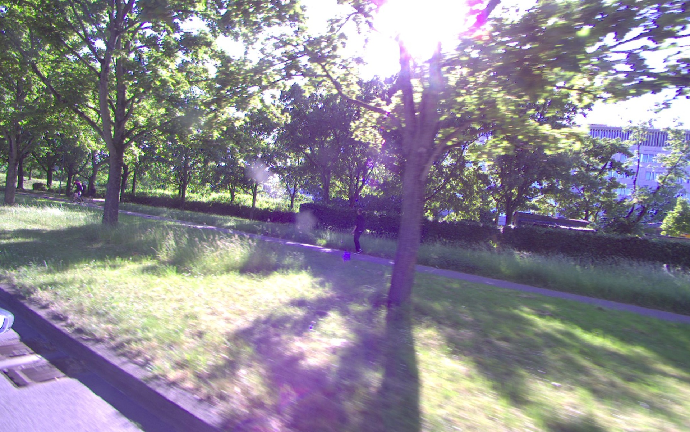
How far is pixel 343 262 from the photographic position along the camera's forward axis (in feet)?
37.1

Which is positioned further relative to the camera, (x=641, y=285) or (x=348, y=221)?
(x=348, y=221)

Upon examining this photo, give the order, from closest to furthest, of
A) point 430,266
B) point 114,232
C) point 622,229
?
1. point 114,232
2. point 430,266
3. point 622,229

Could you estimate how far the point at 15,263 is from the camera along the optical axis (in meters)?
5.69

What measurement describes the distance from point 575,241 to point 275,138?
2135cm

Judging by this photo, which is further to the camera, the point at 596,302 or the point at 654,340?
the point at 596,302

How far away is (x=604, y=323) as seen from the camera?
695 centimetres

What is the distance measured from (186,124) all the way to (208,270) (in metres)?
4.69

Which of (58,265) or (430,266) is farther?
(430,266)

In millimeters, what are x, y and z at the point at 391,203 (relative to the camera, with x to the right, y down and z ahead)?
(7064, -3244, 55495)

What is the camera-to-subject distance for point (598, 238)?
20.5m

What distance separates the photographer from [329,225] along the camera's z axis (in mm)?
24926

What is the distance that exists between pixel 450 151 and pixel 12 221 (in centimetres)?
1336

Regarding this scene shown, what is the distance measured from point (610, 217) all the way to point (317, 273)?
25.6m

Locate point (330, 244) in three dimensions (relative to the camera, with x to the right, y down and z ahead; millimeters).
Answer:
(-767, 841, 16343)

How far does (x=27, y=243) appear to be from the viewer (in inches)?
300

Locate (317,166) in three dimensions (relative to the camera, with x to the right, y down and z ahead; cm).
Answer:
(-270, -520, 3234)

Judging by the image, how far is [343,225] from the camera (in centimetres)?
2462

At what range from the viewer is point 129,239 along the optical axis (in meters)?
8.80

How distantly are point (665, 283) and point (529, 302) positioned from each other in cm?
824

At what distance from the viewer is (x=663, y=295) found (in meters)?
10.5

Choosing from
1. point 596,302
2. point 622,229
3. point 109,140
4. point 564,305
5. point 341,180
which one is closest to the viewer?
point 564,305

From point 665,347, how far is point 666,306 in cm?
548
